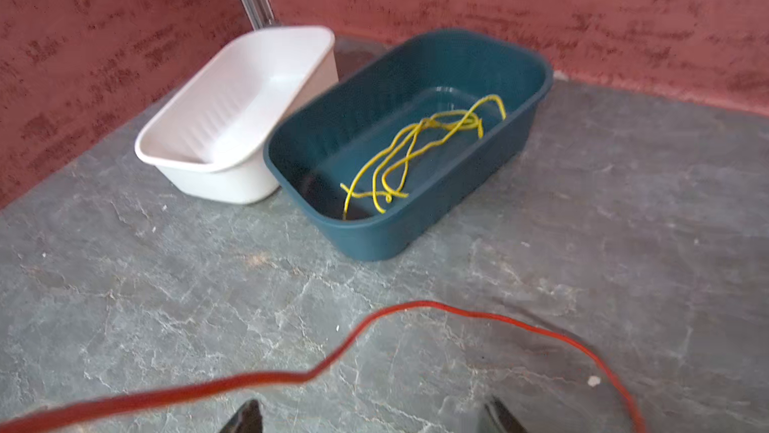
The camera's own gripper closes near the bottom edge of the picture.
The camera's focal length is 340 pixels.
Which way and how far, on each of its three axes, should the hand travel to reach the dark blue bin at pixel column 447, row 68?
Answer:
96 mm to the right, 64 mm up, 350 mm forward
